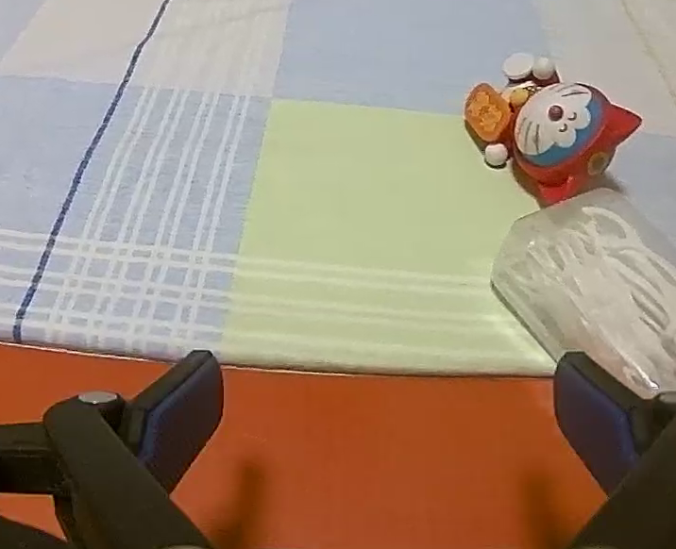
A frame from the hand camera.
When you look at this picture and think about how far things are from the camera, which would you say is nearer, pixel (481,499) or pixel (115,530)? Pixel (115,530) is closest.
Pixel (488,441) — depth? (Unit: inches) Its depth is about 8.7in.
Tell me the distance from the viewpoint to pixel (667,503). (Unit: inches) Somewhere near 2.8in.
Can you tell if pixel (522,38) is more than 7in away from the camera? Yes.
